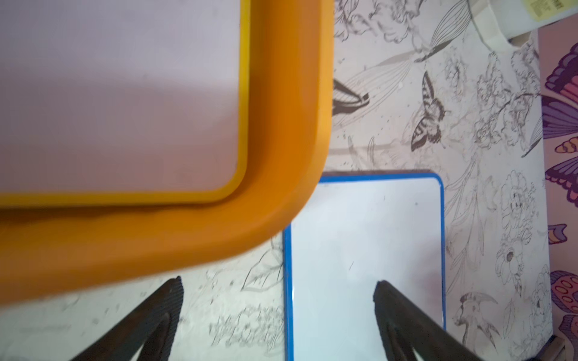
### Quick one: the point at (387, 120) nearer the lens than the yellow-framed whiteboard at (125, 93)?
No.

### Which is at a greater distance from the camera, the point at (262, 318) or the blue-framed whiteboard at (365, 234)?
The blue-framed whiteboard at (365, 234).

### What is the distance between the blue-framed whiteboard at (365, 234) and the yellow-framed whiteboard at (125, 93), measured point to point, in centimeters?
21.4 centimetres.

### Camera distance of the point at (339, 220), in centimeters?
18.3 centimetres.

### Please give distance of the point at (262, 318) from the point at (117, 108). [centimeters]
16.3 centimetres.

### is the point at (229, 89) closer than 22 centimetres to the camera
Yes.

### what is distance of the point at (406, 234) to the camera
[centimeters]
22.2 centimetres.

